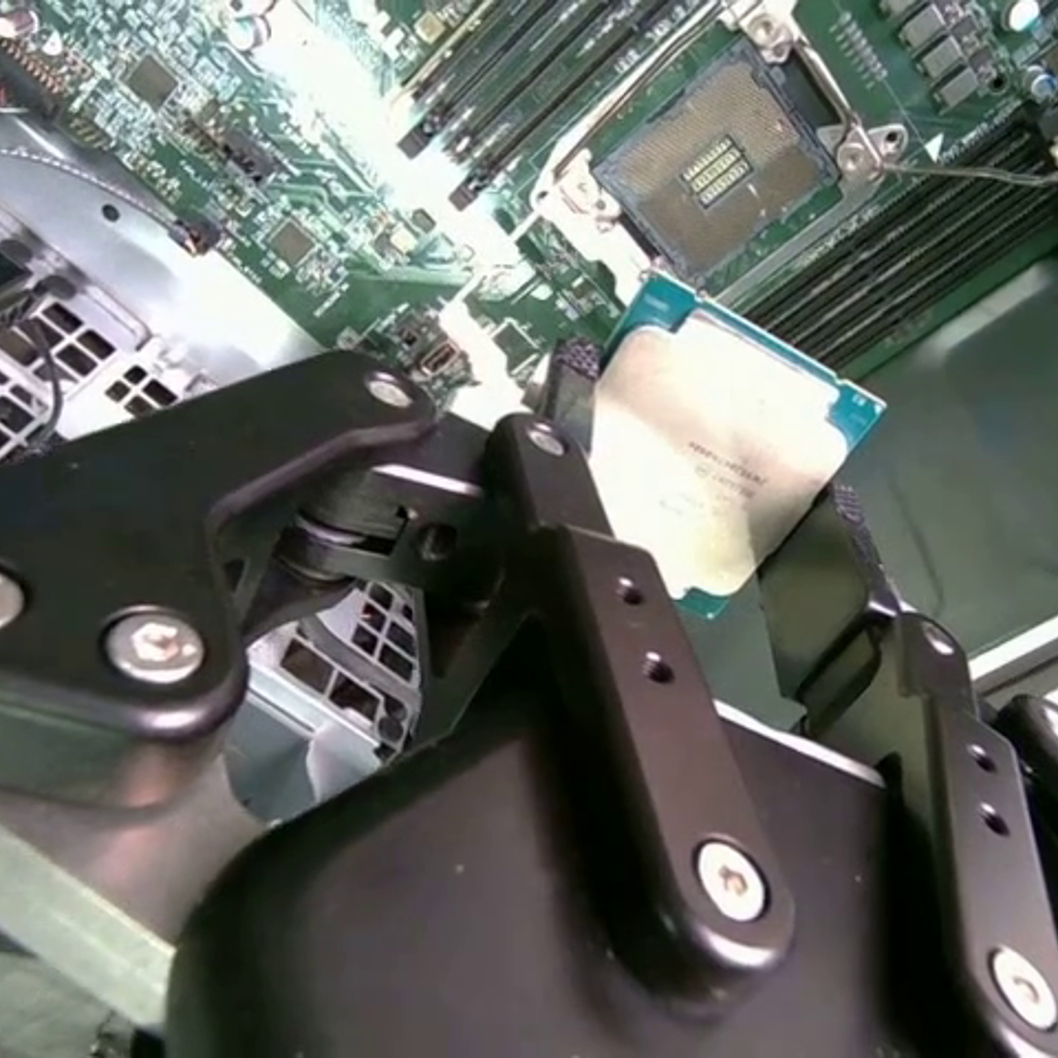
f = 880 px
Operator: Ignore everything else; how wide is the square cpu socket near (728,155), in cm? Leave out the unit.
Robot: 5.8
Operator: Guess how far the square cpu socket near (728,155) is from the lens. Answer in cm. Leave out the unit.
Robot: 26.7
